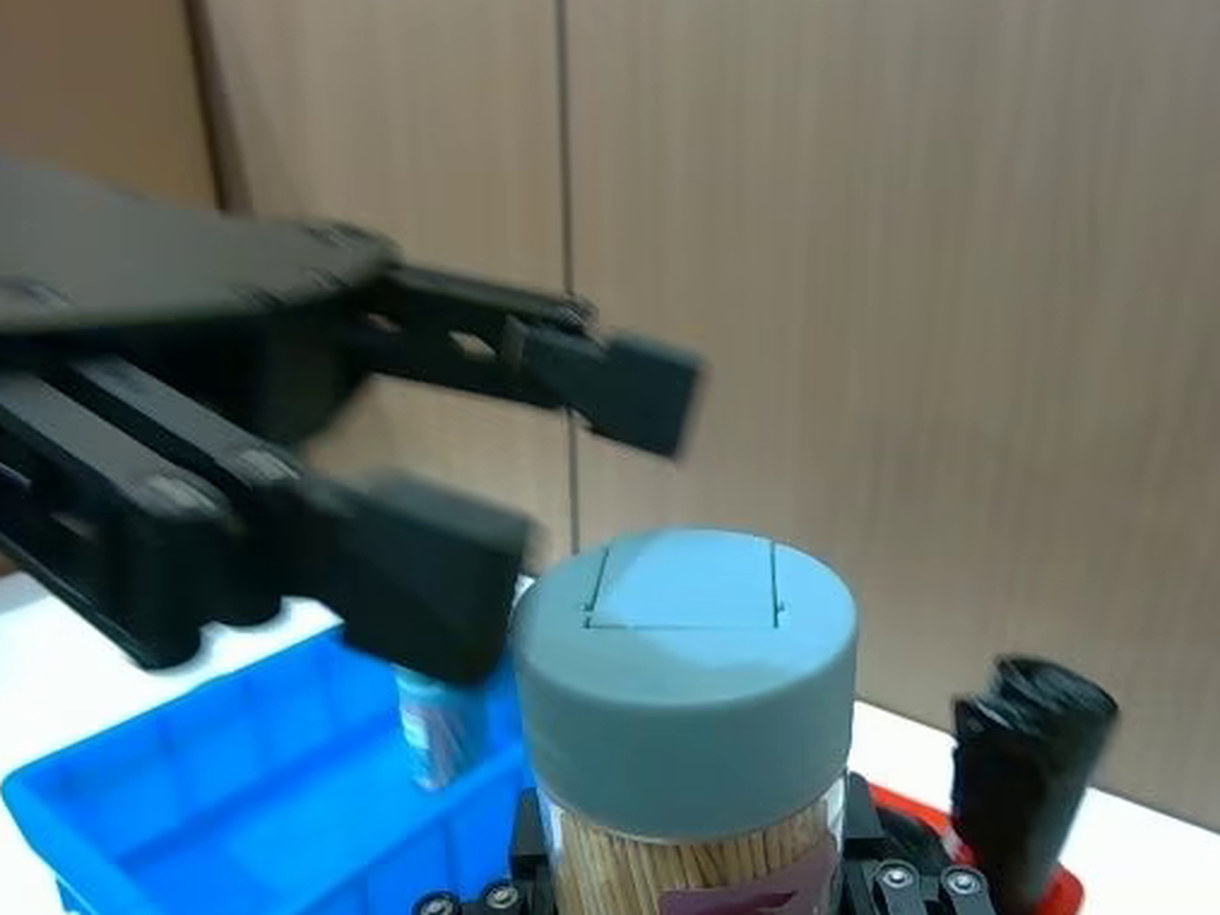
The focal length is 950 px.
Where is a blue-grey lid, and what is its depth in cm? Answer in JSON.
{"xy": [684, 656], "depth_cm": 10.7}
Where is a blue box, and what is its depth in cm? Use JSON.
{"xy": [246, 836], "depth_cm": 49.4}
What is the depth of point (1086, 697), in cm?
33.9
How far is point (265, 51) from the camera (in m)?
0.760
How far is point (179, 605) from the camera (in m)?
0.089
